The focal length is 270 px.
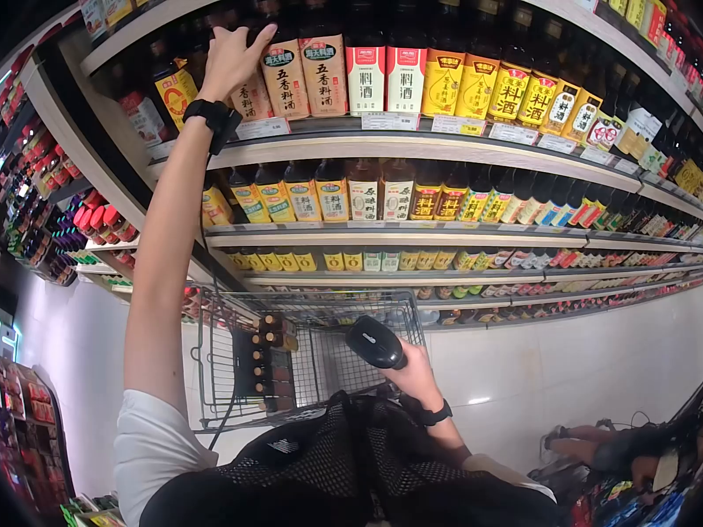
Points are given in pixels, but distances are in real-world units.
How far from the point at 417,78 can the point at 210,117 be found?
29.6 centimetres

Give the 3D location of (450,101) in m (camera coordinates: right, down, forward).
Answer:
(0.159, -0.261, 0.360)

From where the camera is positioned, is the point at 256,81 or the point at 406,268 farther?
the point at 406,268

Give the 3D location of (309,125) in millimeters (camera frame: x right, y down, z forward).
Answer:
(-72, -235, 418)

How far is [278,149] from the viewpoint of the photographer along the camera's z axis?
439 millimetres

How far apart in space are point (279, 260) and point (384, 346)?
0.576m

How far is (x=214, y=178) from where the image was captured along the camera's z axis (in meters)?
0.579

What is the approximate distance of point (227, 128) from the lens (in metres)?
0.311

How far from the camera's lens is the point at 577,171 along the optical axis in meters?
0.379

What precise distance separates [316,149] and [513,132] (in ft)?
1.157

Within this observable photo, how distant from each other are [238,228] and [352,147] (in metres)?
0.428

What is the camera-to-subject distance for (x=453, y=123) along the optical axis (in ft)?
1.266

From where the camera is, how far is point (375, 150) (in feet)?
1.383

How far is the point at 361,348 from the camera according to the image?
42.6 centimetres

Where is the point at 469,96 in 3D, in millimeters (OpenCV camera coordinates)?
(190, -270, 345)

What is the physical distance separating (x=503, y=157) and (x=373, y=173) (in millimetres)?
262

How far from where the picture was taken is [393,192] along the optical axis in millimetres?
569

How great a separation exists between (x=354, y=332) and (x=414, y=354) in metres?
0.109

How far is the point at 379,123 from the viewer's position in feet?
1.322
